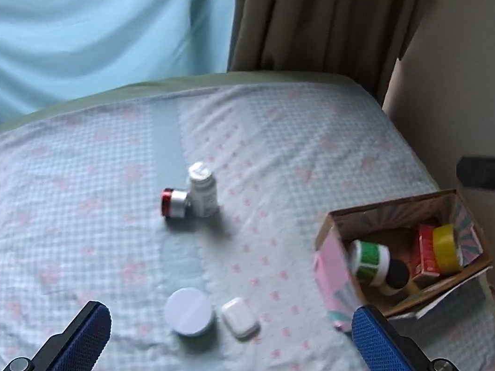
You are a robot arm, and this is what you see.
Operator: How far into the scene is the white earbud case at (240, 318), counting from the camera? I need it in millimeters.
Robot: 420 millimeters
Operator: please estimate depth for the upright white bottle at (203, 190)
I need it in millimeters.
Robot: 457 millimeters
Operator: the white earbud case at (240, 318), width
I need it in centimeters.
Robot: 5 centimeters
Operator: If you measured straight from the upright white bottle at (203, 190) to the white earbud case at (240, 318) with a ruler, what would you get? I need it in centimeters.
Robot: 21 centimeters
